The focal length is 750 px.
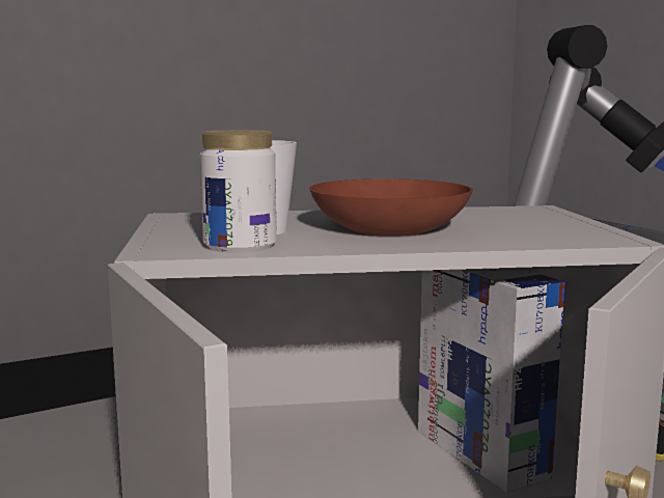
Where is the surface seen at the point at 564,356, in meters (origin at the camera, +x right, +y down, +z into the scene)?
(0.281, 0.130, 0.901)

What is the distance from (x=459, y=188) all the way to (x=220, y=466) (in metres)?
0.463

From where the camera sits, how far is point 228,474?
450 mm

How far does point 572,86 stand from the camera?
1.033 meters

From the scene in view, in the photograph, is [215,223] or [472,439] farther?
[472,439]

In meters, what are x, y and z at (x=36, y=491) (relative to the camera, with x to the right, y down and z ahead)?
(-0.311, 0.255, 0.793)

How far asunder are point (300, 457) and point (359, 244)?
0.268 m

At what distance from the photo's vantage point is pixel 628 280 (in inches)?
22.78

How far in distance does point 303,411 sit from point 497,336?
31.1 centimetres

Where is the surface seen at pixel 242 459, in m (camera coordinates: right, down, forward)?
(-0.099, 0.231, 0.826)

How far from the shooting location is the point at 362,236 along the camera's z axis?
760 mm

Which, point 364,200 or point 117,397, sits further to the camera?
point 364,200

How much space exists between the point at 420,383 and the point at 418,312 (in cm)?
11.8

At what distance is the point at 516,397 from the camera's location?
736 millimetres

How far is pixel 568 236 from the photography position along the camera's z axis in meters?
0.759

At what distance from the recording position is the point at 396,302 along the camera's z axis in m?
0.961

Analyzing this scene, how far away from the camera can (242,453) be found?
83.8 centimetres

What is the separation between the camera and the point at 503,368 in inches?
29.10

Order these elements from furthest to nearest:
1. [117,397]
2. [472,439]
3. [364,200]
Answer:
1. [472,439]
2. [364,200]
3. [117,397]

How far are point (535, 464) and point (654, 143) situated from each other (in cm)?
55.8

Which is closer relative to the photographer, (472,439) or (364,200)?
(364,200)

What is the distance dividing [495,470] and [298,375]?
0.972 ft

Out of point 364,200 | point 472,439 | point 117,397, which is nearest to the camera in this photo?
point 117,397
